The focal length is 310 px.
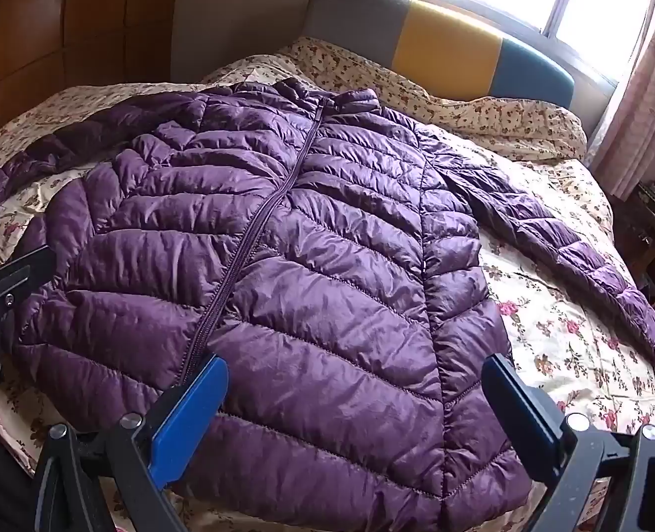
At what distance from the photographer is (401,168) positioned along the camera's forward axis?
39.9 cm

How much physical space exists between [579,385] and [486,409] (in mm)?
176

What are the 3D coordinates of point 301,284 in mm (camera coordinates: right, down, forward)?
(-18, 13, 215)

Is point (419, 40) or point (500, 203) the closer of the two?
point (500, 203)

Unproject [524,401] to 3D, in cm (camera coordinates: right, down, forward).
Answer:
(5.9, 4.1, 7.3)

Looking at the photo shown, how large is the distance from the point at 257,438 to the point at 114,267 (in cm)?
16.0

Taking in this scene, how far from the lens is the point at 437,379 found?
0.19m

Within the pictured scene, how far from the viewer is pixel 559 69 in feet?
2.73

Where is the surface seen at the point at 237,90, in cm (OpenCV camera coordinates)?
(-16.1, -30.3, 45.7)

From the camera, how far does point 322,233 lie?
0.858 ft

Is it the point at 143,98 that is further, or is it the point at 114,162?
the point at 143,98

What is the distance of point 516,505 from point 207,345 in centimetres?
22.3

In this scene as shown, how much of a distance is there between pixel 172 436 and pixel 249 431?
0.08m

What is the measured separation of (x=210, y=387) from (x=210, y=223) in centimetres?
16.1

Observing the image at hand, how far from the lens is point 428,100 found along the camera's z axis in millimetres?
941

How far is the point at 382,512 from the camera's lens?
0.13m

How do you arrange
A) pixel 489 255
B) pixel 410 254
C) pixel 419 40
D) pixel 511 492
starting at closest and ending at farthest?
pixel 511 492 < pixel 410 254 < pixel 489 255 < pixel 419 40

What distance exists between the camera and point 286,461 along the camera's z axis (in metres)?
0.14

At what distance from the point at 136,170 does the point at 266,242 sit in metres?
0.18

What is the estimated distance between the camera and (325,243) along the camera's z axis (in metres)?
0.26

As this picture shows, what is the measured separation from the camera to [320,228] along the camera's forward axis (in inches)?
10.51

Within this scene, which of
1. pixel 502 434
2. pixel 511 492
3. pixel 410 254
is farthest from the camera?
pixel 410 254

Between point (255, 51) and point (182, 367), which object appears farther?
point (255, 51)
